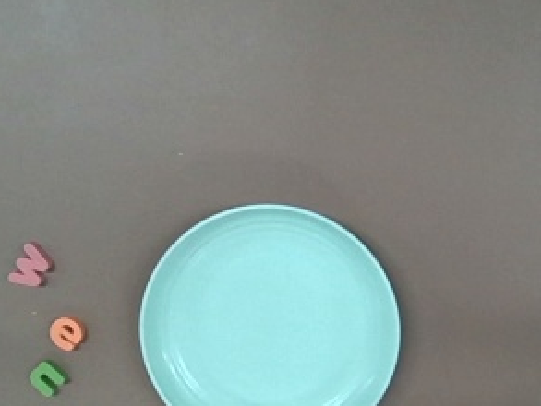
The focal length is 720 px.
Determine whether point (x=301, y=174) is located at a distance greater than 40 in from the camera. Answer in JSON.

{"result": false}

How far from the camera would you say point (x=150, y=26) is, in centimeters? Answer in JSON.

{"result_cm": 55.6}

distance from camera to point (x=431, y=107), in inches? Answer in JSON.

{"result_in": 21.2}

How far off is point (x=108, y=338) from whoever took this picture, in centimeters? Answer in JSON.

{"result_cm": 57.9}

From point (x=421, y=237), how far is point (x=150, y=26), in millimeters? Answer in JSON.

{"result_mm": 257}

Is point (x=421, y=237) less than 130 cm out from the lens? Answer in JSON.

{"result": true}

